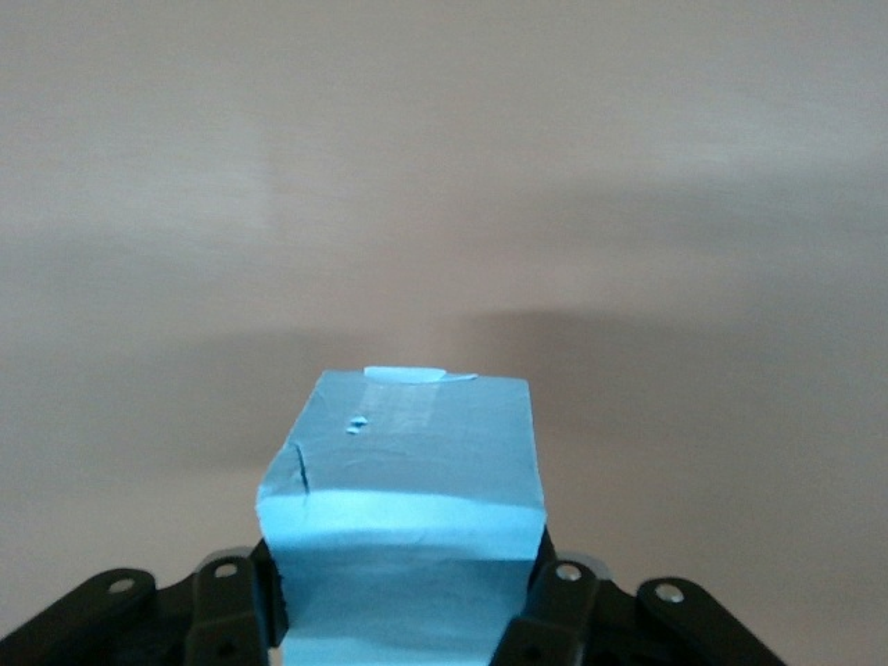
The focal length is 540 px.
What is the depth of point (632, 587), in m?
0.302
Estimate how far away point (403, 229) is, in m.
0.260
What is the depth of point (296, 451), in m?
0.117
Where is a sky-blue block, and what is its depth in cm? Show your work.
Position in the image: (398, 505)
Endpoints: (258, 516), (544, 516)
Size in pixels = 544 - 258 = 286 px
Actual size ≈ 5.8 cm
Depth = focal length × actual size / size in pixels = 540 × 5.8 / 286 = 11.0 cm
